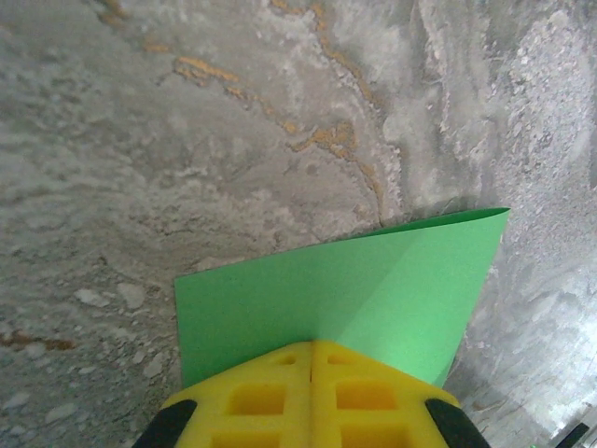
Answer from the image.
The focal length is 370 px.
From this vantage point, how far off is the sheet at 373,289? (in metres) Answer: I'd estimate 0.093 metres.
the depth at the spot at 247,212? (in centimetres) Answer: Depth: 6.6 centimetres.
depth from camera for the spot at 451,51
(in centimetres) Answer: Estimated at 7.8 centimetres.
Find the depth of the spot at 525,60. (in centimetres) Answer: Around 9.4 centimetres.
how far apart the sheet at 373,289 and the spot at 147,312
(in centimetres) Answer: Somewhere around 5.4 centimetres.
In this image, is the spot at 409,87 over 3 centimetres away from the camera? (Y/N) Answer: Y.
